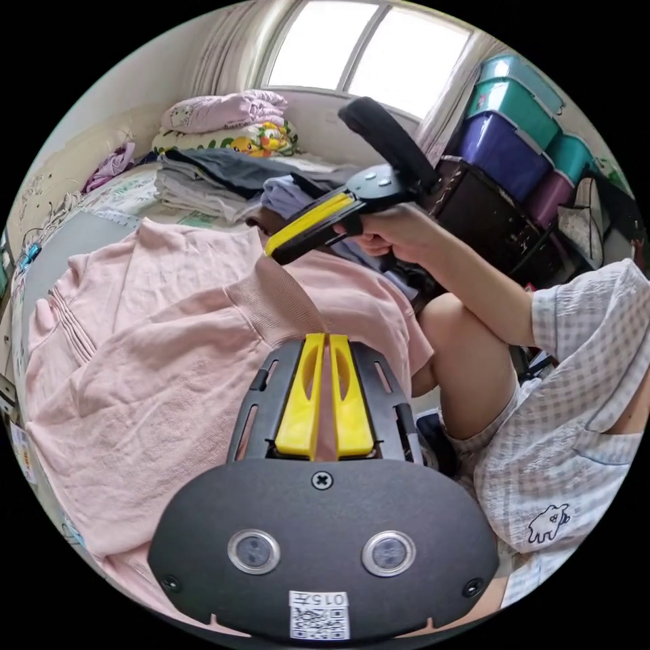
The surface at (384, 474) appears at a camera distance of 4.5 cm.
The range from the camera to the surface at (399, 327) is 29.5 cm.
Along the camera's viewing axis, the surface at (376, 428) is 6.6 cm out.
